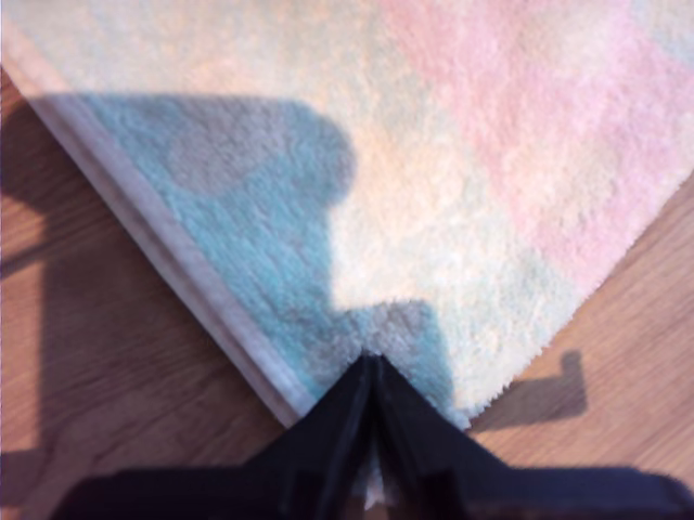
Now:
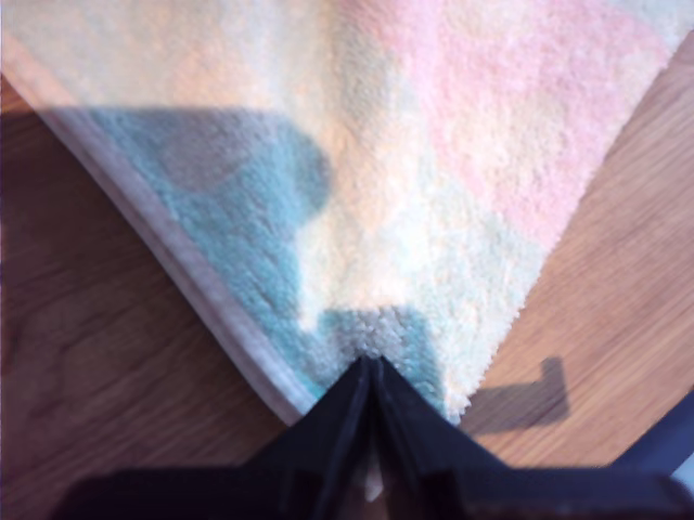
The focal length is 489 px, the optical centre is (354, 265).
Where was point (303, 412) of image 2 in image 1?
moved
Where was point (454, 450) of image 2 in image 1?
on the gripper
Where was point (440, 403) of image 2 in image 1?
hidden
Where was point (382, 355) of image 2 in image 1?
moved
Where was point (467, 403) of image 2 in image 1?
hidden
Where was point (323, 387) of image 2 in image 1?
moved
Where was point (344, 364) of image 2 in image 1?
moved
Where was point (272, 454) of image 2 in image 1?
on the gripper
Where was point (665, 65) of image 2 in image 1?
out of view
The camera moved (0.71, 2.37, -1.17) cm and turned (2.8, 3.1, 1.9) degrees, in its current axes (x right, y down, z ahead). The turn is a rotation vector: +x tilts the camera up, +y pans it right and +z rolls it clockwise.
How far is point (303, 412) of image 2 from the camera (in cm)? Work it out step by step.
Same point in image 1: it moved, so can't triangulate
Depth by eye: about 11.6 cm
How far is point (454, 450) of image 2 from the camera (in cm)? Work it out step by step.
Same point in image 1: it moves with the camera, so can't triangulate
Depth by eye: about 8.4 cm
